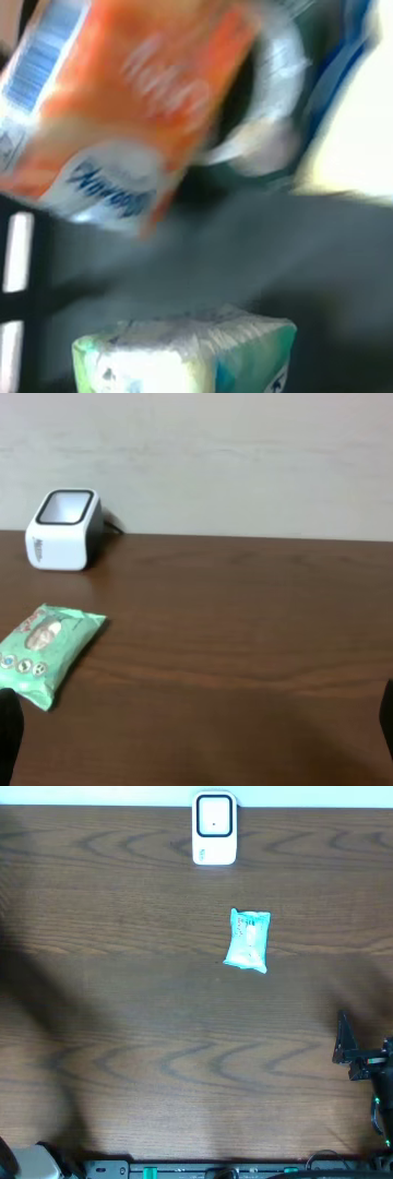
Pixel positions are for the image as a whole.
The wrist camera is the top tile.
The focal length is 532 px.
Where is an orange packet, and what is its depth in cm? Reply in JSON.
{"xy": [108, 100], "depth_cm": 13.1}
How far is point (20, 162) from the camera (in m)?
0.128
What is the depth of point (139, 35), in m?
0.130
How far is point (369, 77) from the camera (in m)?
0.164
